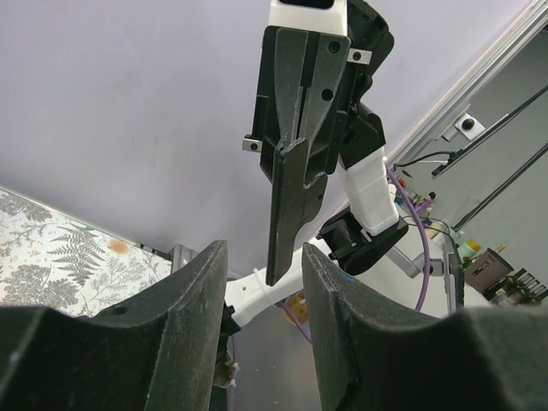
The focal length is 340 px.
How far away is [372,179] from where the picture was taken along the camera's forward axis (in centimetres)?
43.9

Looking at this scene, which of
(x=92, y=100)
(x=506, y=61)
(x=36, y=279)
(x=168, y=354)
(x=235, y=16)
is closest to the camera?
(x=168, y=354)

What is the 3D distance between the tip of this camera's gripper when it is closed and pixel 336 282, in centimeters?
5.7

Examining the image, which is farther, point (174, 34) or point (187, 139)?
point (187, 139)

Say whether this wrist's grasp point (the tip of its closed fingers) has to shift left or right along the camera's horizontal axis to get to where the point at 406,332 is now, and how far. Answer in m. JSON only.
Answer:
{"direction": "right", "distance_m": 0.019}

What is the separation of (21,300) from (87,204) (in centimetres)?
27.0

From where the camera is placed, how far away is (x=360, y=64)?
0.818 ft

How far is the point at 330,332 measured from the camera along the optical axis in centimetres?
8.0

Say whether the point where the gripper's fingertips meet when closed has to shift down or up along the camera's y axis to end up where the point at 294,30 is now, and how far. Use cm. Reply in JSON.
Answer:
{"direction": "up", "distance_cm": 13.7}

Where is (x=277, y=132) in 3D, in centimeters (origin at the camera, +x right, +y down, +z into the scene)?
(0.8, -5.8, 25.4)

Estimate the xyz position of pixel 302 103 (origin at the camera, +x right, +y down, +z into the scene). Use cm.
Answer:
(2.4, -7.0, 22.4)

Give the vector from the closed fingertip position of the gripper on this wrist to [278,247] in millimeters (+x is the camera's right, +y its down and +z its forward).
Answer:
(8, 4, 36)

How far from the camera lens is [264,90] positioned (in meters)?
0.252

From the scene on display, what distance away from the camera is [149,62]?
593mm

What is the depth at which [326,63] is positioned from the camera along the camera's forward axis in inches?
8.74

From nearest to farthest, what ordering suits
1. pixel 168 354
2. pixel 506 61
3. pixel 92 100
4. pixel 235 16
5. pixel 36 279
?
pixel 168 354
pixel 36 279
pixel 235 16
pixel 92 100
pixel 506 61

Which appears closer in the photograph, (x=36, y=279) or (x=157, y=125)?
(x=36, y=279)

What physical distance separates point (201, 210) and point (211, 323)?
69.0 centimetres

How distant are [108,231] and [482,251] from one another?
9.225 feet

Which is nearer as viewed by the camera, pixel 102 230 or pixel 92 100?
pixel 92 100

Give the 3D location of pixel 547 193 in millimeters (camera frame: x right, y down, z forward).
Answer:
(2196, -115, 2599)

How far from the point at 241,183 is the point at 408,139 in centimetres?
39.1

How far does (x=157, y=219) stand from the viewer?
2.544 feet

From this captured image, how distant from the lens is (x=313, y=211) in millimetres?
215

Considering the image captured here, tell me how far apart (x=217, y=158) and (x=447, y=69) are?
0.515 metres

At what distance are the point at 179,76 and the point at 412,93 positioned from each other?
0.479 metres

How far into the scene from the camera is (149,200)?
0.745 metres
